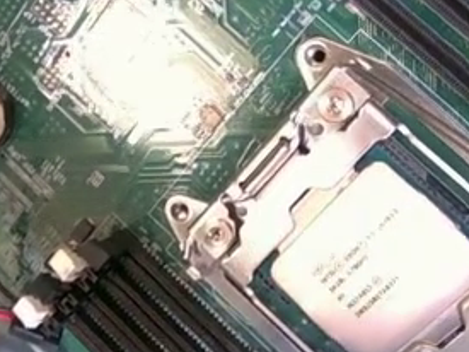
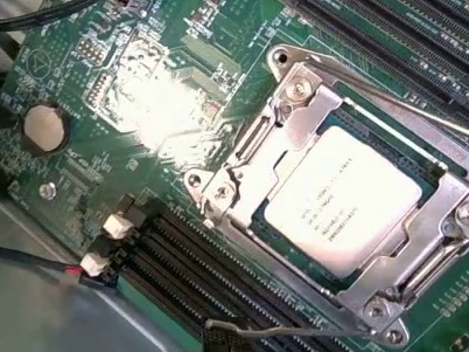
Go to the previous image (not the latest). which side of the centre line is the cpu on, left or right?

right

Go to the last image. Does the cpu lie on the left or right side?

right

